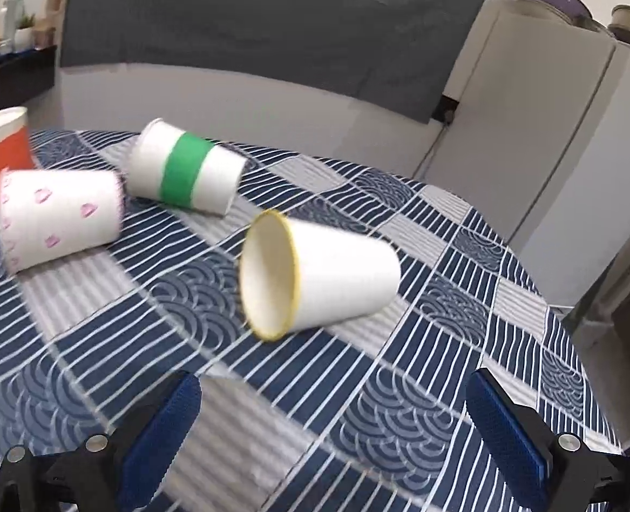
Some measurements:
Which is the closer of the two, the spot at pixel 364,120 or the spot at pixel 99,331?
spot at pixel 99,331
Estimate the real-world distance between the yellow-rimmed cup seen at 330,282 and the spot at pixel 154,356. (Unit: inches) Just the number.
4.4
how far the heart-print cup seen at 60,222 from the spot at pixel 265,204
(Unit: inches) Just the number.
7.8
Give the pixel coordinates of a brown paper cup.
brown paper cup not found
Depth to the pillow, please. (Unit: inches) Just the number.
not visible
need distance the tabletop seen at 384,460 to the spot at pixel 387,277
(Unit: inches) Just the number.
4.6
